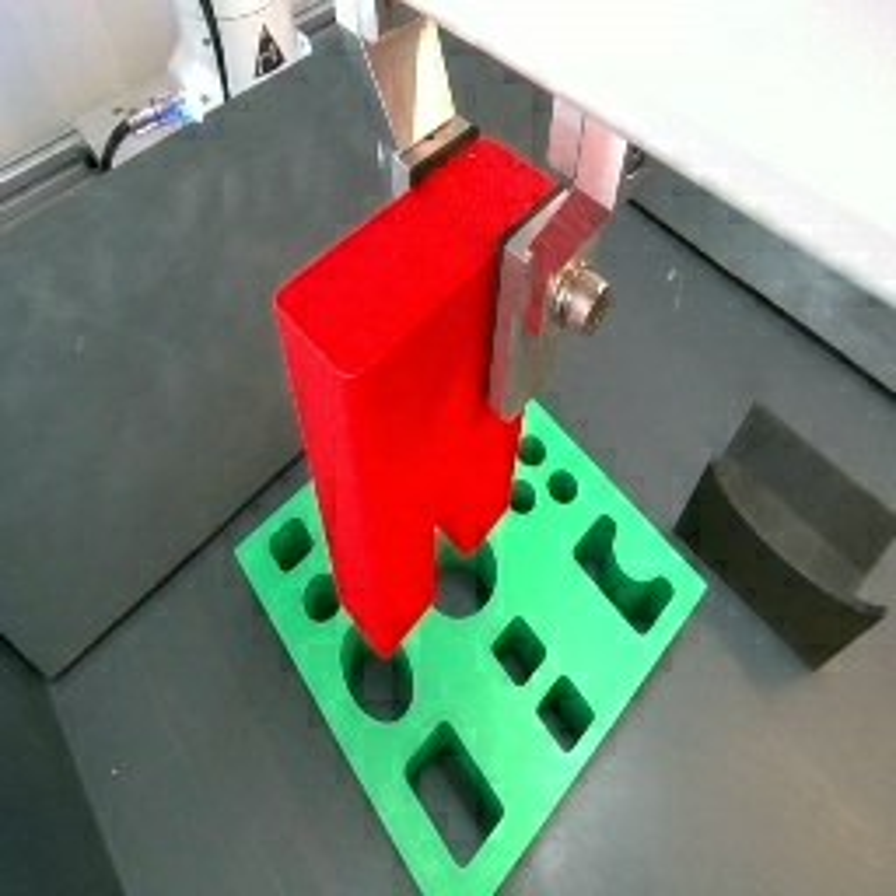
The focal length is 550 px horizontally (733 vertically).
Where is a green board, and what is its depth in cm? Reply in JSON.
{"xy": [572, 603], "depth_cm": 35.7}
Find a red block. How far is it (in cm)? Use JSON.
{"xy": [386, 337], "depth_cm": 10.9}
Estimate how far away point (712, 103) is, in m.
0.065
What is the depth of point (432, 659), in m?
0.343
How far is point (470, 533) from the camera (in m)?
0.198
